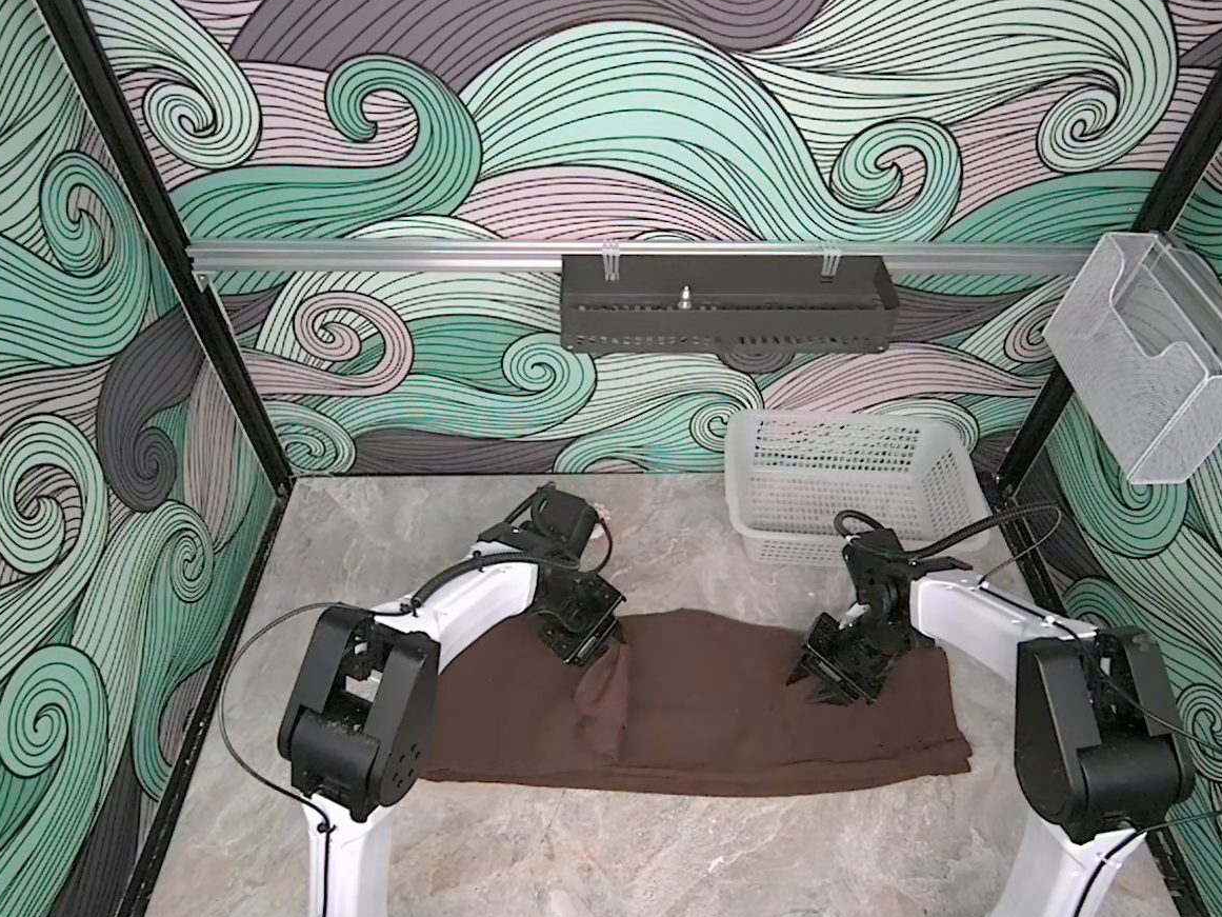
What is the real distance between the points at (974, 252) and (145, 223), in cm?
103.8
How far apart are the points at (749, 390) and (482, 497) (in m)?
0.45
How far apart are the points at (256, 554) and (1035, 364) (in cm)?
122.7
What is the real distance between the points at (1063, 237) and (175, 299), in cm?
115.5
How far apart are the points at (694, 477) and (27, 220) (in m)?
0.90
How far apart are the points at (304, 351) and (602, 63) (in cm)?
57.5
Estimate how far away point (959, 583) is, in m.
0.69
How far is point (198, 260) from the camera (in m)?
0.98
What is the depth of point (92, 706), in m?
0.83
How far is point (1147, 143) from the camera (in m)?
0.90
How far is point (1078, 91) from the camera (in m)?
0.86
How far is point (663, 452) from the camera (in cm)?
125.0
